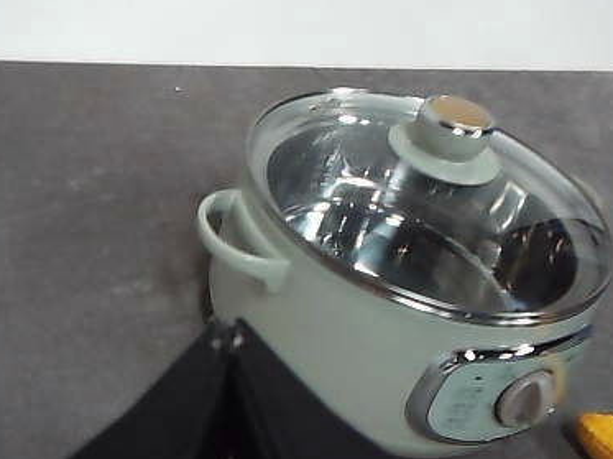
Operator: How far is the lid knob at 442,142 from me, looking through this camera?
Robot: Close to 44.0cm.
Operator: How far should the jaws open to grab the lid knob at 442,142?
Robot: That'd be about 5.7cm.
